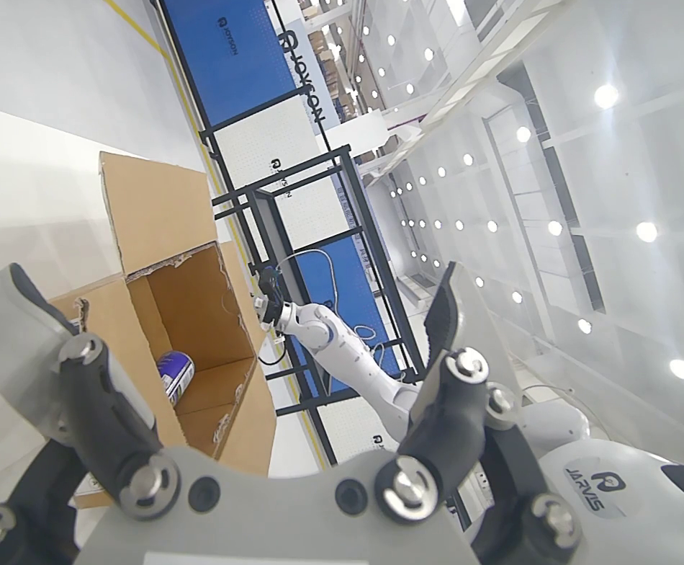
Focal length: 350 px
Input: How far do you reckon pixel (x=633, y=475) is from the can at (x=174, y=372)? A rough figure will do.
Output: 0.6m
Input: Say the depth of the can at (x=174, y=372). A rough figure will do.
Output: 0.5m
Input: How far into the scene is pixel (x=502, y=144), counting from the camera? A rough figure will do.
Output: 5.2m
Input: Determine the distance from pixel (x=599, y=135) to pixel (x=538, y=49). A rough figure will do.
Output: 1.3m
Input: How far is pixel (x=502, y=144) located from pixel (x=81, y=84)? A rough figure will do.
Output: 5.3m
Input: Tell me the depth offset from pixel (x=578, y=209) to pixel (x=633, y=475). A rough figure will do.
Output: -4.4m
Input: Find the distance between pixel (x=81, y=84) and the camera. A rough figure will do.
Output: 1.5m
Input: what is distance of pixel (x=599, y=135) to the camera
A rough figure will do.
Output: 4.3m
